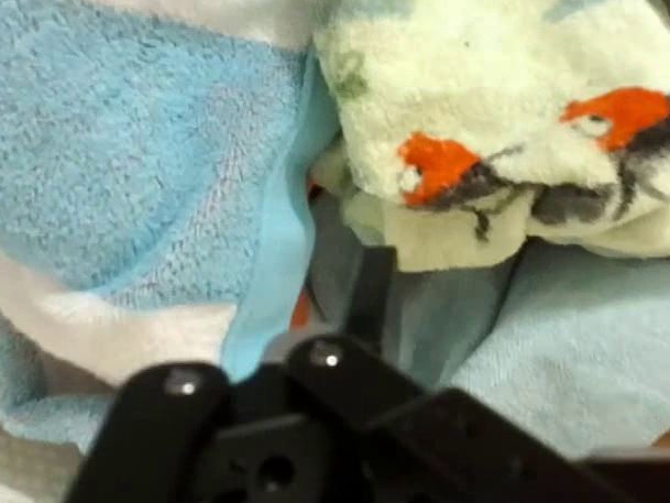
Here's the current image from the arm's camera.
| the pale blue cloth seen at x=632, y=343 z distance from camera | 27 centimetres |
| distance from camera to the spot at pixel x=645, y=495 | 9 centimetres |
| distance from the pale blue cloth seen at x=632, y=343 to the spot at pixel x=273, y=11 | 17 centimetres |
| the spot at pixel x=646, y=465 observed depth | 9 centimetres |
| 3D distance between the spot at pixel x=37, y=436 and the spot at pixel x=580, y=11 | 24 centimetres |
